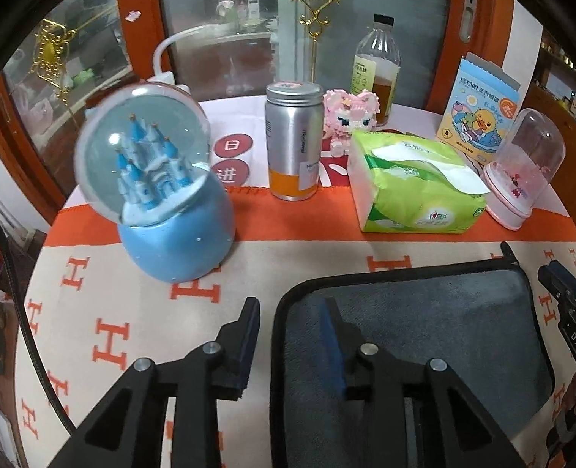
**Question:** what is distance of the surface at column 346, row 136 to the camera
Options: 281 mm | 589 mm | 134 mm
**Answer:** 281 mm

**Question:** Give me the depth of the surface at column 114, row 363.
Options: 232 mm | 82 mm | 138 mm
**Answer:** 138 mm

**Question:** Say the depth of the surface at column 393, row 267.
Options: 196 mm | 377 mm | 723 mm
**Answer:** 196 mm

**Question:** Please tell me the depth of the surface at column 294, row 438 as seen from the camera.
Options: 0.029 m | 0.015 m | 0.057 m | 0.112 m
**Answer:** 0.112 m

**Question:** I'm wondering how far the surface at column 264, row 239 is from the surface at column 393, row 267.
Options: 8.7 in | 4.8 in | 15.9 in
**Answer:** 4.8 in

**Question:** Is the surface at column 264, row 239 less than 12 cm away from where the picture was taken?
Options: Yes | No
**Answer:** No

